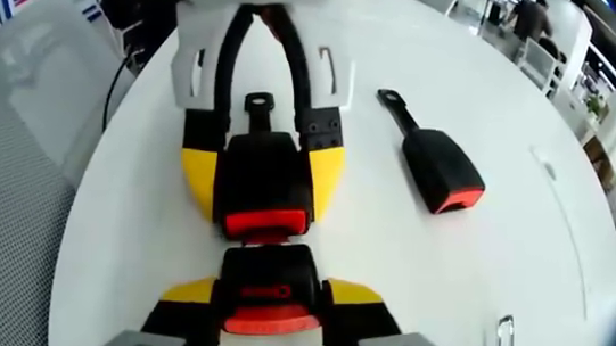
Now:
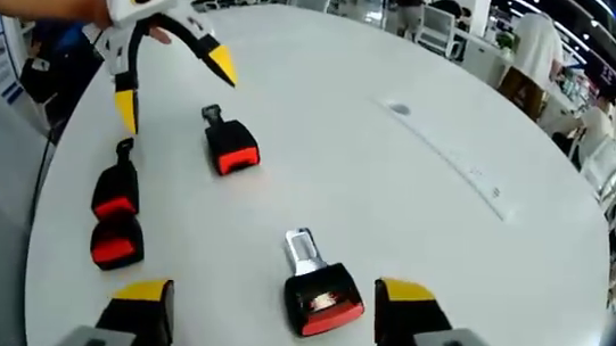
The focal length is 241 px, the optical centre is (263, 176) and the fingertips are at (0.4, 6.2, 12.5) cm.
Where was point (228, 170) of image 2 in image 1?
[444, 209]
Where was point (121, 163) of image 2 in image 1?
[256, 133]
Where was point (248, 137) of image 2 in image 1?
[471, 172]
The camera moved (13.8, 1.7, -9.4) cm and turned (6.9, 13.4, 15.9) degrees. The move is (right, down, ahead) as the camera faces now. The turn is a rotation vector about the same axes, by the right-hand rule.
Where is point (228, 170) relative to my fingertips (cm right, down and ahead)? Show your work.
Same point in image 1: (444, 209)
Lens distortion: too large to triangulate
Estimated depth ~ 25.6 cm
Right of the camera = (x - centre x) * depth / focal length = (228 - 263) * 25.6 / 241 = -3.7 cm
Down from the camera = (y - centre y) * depth / focal length = (170 - 176) * 25.6 / 241 = -0.6 cm
From the fingertips = (right, down, depth) - fingertips = (-3.7, -0.6, 25.6) - (0.4, 6.2, 12.5) = (-4.1, -6.8, 13.1) cm
Between the fingers? no
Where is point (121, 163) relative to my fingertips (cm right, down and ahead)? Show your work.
Same point in image 1: (256, 133)
Lens distortion: too large to triangulate
Estimated depth ~ 28.2 cm
Right of the camera ~ -19.1 cm
Down from the camera ~ -1.8 cm
From the fingertips = (right, down, depth) - fingertips = (-19.1, -1.8, 28.2) - (0.4, 6.2, 12.5) = (-19.5, -8.0, 15.7) cm
Between the fingers? no
